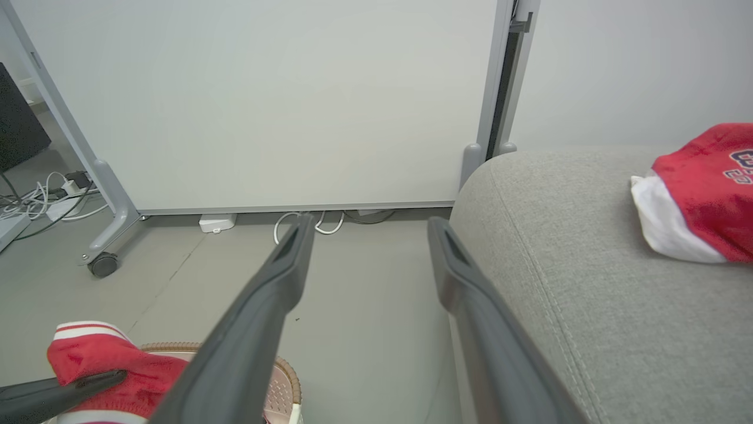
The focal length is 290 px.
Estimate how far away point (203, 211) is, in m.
0.814
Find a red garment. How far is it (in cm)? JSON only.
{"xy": [694, 174], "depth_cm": 21.1}
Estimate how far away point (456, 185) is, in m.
0.743
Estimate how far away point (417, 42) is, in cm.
55.0
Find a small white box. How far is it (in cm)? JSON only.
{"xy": [215, 222], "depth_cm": 83.8}
